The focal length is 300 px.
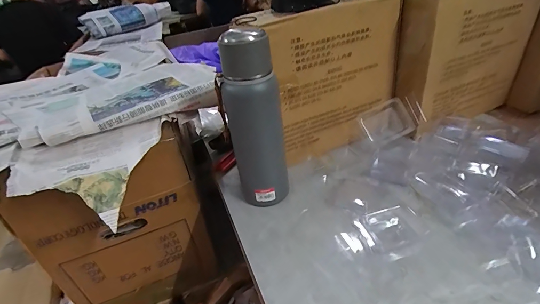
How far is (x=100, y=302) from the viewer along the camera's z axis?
68.8 centimetres

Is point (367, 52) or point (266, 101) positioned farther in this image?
point (367, 52)

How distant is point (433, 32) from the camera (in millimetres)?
509

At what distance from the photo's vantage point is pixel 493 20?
21.87 inches

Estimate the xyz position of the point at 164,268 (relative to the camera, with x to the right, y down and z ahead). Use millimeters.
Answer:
(-244, 270, 704)

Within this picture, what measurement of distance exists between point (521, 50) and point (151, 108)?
73.9 centimetres

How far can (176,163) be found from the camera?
588 millimetres

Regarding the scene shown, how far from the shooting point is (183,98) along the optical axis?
0.521 m

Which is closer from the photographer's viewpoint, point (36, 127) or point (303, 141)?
point (36, 127)

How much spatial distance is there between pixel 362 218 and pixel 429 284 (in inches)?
4.86

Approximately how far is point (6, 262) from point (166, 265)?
1.530 m

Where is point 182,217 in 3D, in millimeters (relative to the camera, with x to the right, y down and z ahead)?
(-186, 139, 648)

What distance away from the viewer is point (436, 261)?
394mm

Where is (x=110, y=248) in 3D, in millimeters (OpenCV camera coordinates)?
(-326, 197, 622)

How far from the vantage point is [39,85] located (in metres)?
0.743

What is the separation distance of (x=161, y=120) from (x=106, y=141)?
3.52 inches

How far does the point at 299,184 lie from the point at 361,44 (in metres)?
0.275

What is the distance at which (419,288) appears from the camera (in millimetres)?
368

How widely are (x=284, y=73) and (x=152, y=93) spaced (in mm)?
239

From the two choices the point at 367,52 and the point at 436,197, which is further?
the point at 367,52

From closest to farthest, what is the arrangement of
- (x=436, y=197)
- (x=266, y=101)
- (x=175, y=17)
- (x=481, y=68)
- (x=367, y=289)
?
(x=367, y=289) → (x=266, y=101) → (x=436, y=197) → (x=481, y=68) → (x=175, y=17)

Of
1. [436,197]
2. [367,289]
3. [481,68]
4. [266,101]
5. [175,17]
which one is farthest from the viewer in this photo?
[175,17]

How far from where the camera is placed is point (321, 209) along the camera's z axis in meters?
0.494
